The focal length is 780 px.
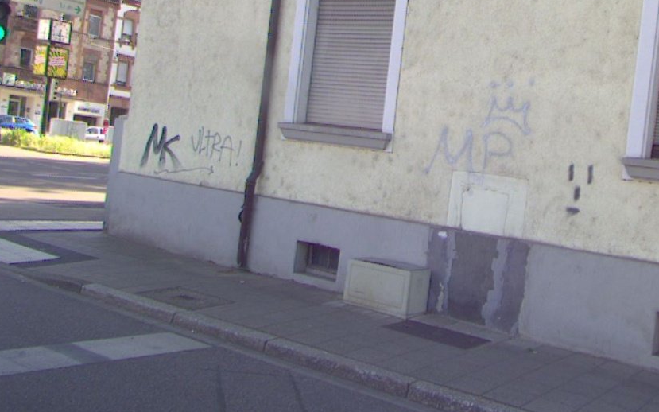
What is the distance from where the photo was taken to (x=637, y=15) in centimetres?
649

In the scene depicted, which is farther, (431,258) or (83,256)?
(83,256)

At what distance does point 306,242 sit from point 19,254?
327cm

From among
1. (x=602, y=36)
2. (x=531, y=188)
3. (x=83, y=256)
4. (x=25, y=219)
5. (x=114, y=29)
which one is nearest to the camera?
(x=602, y=36)

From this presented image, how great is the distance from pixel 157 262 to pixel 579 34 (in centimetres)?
538

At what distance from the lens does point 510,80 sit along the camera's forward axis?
7270mm

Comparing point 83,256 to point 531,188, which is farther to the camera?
point 83,256

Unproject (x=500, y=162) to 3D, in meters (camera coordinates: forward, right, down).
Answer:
(7.33, 1.64, -0.40)

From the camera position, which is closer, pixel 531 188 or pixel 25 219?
pixel 531 188

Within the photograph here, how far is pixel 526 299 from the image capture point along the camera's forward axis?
23.1 ft

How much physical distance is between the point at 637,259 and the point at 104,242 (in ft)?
22.3

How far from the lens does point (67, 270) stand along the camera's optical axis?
8636 millimetres

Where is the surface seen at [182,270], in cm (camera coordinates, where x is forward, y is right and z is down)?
(903, -159, 68)

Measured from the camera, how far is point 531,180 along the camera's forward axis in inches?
281

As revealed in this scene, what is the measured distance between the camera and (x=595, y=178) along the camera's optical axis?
6.72 m

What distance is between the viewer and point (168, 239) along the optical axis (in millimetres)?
10105

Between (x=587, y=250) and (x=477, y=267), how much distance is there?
1088mm

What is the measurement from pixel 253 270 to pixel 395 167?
2.18 meters

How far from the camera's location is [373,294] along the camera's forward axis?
25.0 feet

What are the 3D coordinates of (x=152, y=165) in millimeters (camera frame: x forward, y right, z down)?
(10467, -2228, -518)

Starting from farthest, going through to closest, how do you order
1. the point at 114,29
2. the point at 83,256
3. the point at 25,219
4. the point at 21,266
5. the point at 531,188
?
1. the point at 114,29
2. the point at 25,219
3. the point at 83,256
4. the point at 21,266
5. the point at 531,188

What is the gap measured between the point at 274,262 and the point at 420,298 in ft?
6.84

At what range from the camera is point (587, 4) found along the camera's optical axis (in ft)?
22.2
